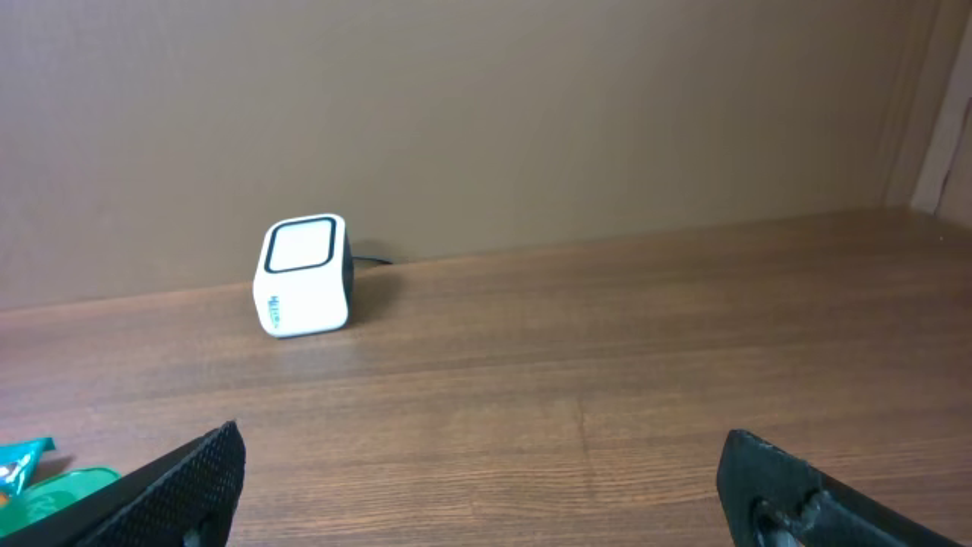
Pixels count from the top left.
- Tell me the x, y and z of the white barcode scanner as seen from the camera, in m, with x right, y down, z forward.
= (-0.176, -0.004, 0.494)
- Roughly where is the teal packet relative to the camera, in m? Use x right, y down, z forward for the axes and give x, y, z.
= (-0.335, 0.131, 0.364)
